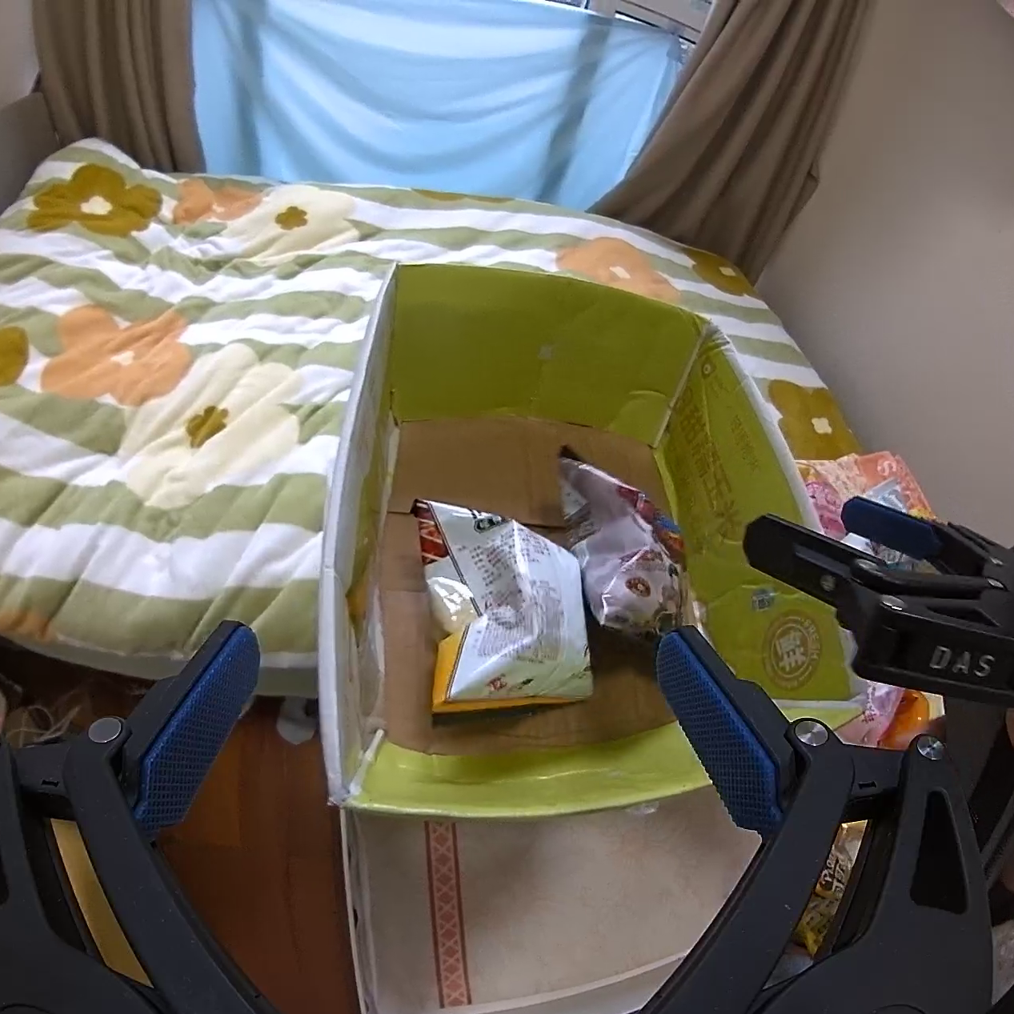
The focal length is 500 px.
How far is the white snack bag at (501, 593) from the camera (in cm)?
26.4
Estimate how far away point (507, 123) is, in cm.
105.2
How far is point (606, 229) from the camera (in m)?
1.128
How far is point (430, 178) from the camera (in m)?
1.152
